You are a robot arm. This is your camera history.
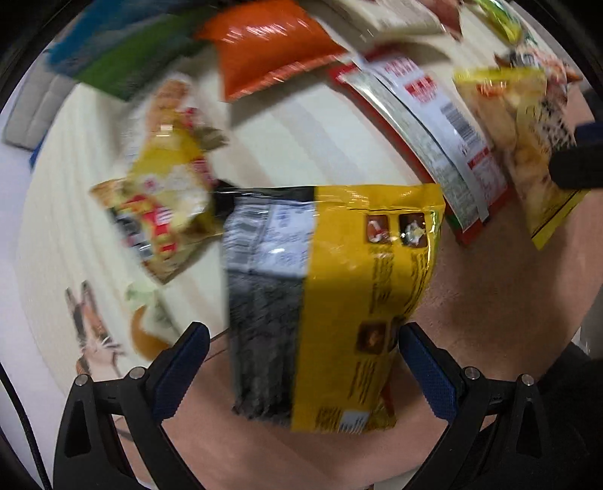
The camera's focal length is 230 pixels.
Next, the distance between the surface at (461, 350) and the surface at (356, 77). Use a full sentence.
From the surface at (461, 350) to the surface at (356, 77) it is 16.9 cm.
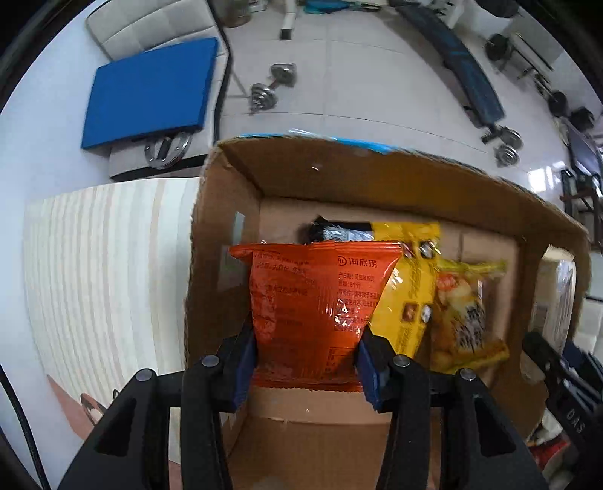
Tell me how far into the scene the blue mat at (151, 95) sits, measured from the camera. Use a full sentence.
Seen from the camera, the blue mat at (151, 95) lies at a depth of 38.2 cm.
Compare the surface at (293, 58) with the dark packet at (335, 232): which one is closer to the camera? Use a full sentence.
Between the surface at (293, 58) and the dark packet at (335, 232), the lens is nearest to the dark packet at (335, 232).
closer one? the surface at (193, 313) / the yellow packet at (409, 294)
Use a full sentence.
Comparing the surface at (193, 313) and the yellow packet at (409, 294), the smaller distance from the camera belongs to the surface at (193, 313).
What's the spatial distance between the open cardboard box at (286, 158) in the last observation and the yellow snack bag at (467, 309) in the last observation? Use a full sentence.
distance from the open cardboard box at (286, 158) in the last observation to the yellow snack bag at (467, 309) in the last observation is roughly 17.6 cm
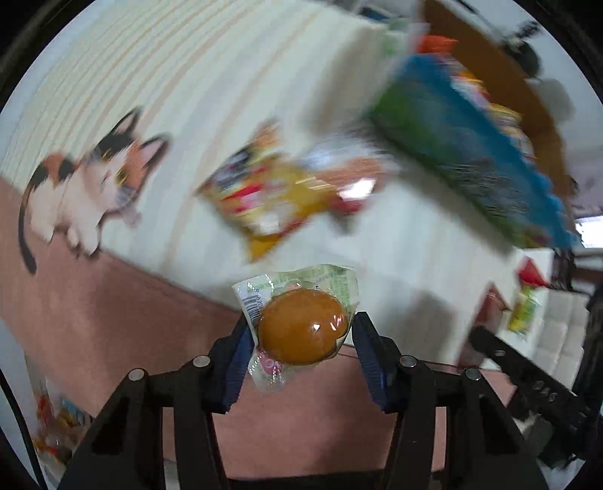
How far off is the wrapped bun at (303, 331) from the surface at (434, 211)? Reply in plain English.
Straight-line distance, the surface at (434, 211) to the wrapped bun at (303, 331): 19.2 cm.
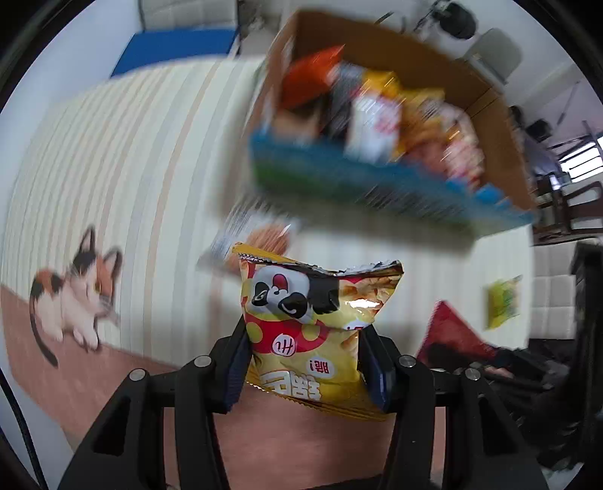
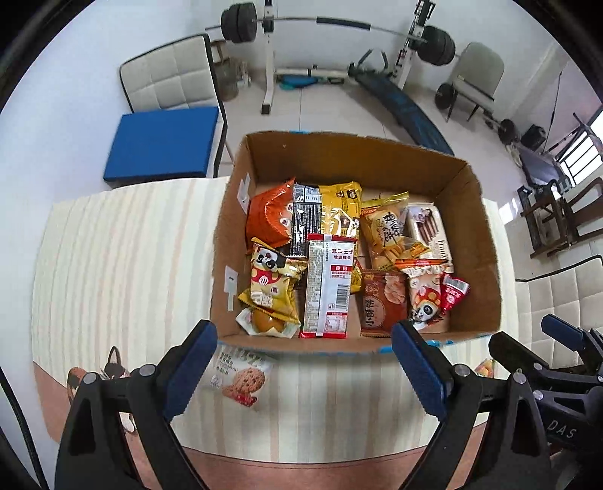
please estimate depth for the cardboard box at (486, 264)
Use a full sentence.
The cardboard box at (486, 264) sits 23.6 cm from the camera.
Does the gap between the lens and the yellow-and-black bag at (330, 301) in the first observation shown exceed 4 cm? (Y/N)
Y
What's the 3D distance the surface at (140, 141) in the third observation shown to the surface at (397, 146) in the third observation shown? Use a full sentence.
A string stretched from the surface at (140, 141) in the third observation shown to the surface at (397, 146) in the third observation shown would measure 25.0 cm.
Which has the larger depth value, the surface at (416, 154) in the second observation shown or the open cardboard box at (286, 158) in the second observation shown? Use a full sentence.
For the surface at (416, 154) in the second observation shown versus the open cardboard box at (286, 158) in the second observation shown, the deeper object is the open cardboard box at (286, 158) in the second observation shown.
